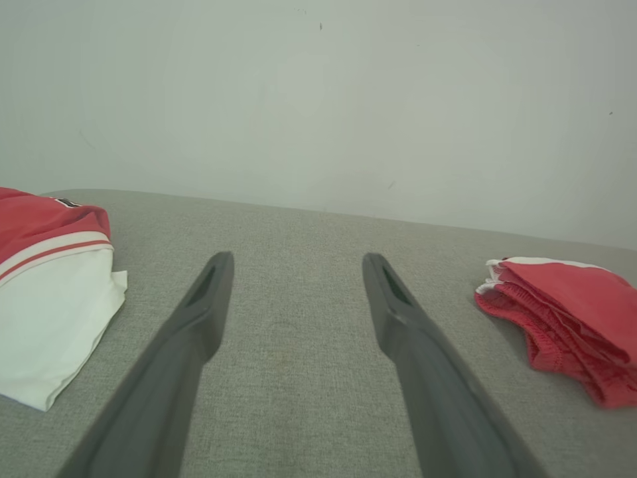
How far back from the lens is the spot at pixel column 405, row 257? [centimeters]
38.0 centimeters
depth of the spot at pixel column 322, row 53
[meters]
0.556 meters
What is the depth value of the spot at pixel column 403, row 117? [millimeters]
613 millimeters
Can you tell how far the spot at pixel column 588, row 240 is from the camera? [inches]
30.3 inches
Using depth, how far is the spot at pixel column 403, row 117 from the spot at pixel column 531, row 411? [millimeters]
514 millimeters
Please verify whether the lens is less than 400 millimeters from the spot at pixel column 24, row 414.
yes
